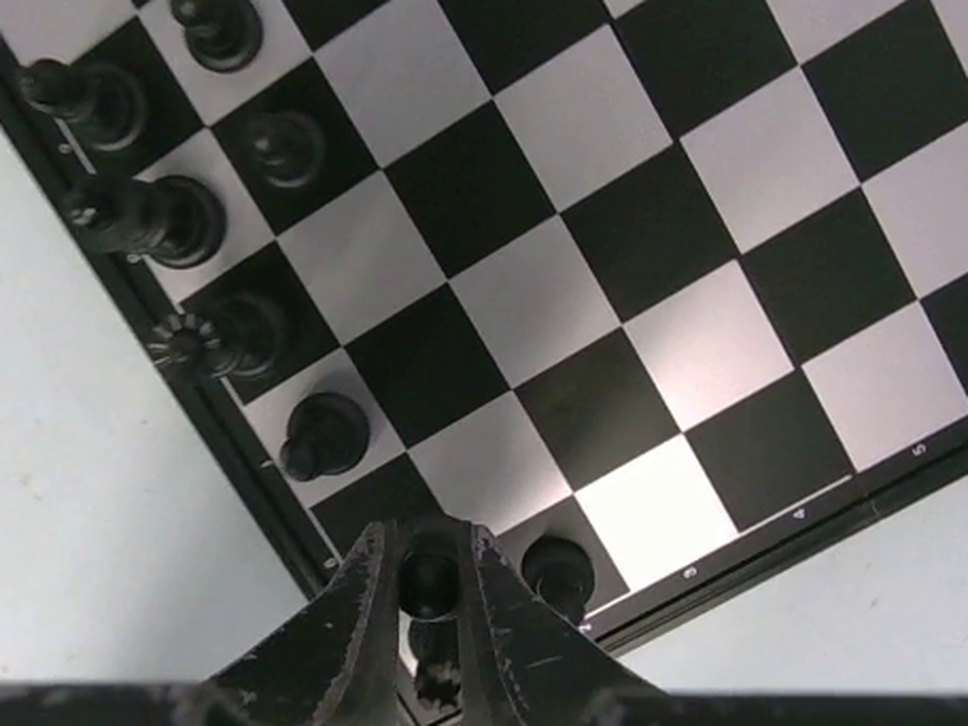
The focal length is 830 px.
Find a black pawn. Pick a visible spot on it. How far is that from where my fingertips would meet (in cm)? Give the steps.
Where the fingertips would meet: pixel (429, 540), depth ≈ 14.9 cm
Black pawn: pixel (221, 22), depth ≈ 21.2 cm
Forward = object depth - fingertip depth = 21.2 - 14.9 = 6.3 cm
Right of the fingertips ≈ -5.4 cm
Down from the fingertips ≈ -12.6 cm
Straight-line distance = √(forward² + right² + down²) = √(6.3² + (-5.4)² + (-12.6)²) = 15.1 cm
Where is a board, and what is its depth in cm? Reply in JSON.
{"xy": [693, 249], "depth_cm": 22.6}
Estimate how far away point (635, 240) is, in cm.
22.7
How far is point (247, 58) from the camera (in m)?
0.221
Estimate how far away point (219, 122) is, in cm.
22.8
